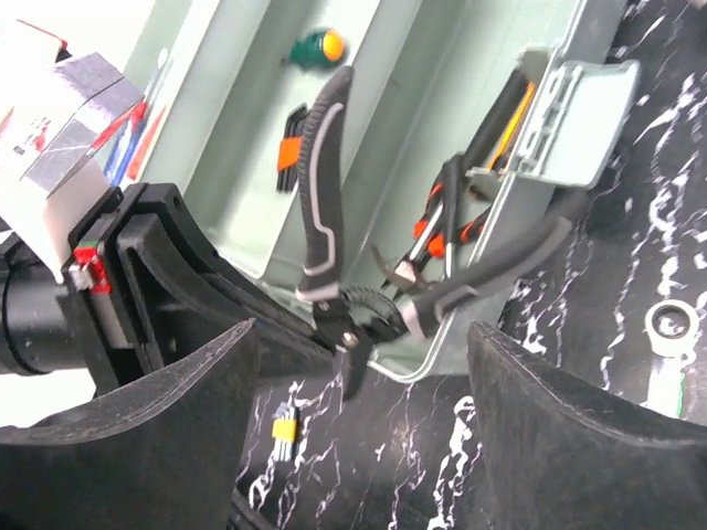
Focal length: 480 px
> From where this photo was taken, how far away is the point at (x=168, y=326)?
212mm.
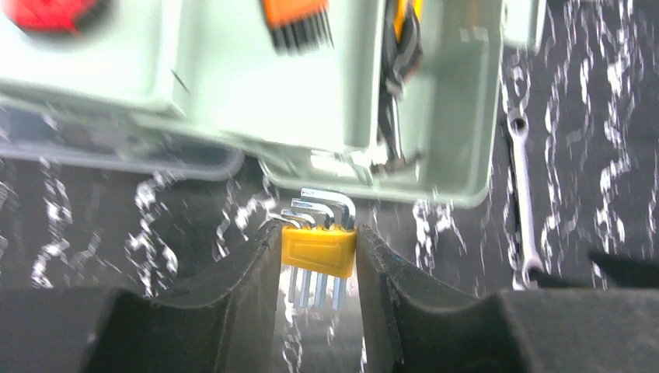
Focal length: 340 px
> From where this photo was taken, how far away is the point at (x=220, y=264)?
95mm.
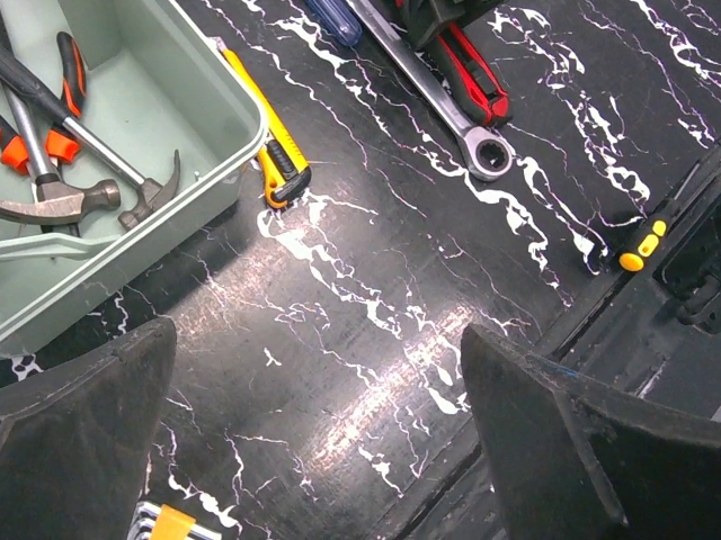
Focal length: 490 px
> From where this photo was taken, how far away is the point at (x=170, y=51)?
290mm.
